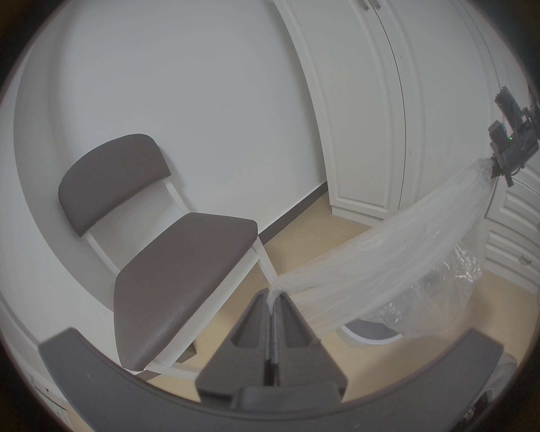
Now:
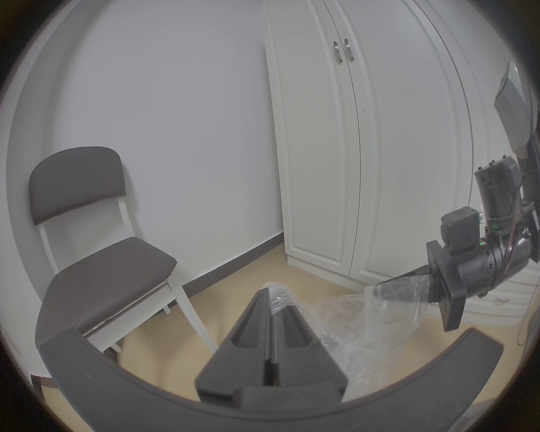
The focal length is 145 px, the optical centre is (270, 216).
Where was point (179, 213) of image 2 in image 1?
[225, 181]
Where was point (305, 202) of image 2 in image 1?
[349, 151]
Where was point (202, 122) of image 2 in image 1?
[226, 84]
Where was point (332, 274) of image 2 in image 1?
[379, 221]
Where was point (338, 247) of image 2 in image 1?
[385, 193]
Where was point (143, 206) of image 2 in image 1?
[190, 182]
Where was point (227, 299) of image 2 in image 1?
[283, 254]
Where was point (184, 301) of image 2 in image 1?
[265, 259]
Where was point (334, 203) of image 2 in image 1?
[380, 150]
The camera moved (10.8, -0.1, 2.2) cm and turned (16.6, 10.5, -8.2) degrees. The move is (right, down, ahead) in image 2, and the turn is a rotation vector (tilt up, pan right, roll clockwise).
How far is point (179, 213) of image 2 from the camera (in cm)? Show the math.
In image 1: (225, 181)
Lens distortion: too large to triangulate
Depth ≈ 60.4 cm
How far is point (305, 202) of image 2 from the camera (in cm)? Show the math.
In image 1: (349, 151)
Lens distortion: too large to triangulate
Depth ≈ 67.9 cm
